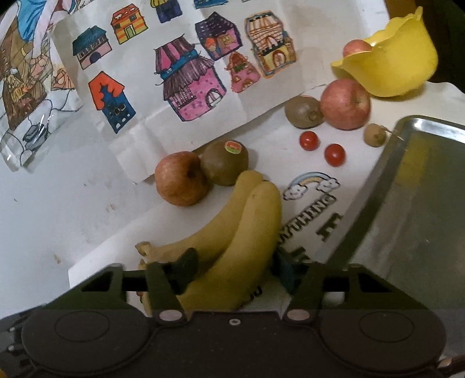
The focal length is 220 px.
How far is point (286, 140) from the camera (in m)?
0.29
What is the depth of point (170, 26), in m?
0.20
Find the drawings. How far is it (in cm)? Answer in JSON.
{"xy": [186, 73], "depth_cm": 24.1}
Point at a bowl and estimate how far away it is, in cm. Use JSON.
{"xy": [398, 67], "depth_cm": 19.3}
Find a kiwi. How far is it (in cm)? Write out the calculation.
Location: (224, 169)
Endpoints: (203, 172), (247, 150)
Size in pixels = √((247 - 203)² + (172 - 150)²) = 49 px
True size ≈ 5.8 cm
Depth = focal length × true size / size in pixels = 220 × 5.8 / 49 = 26.0 cm
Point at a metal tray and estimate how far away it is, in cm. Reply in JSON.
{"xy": [421, 203], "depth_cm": 13.9}
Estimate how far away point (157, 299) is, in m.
0.06
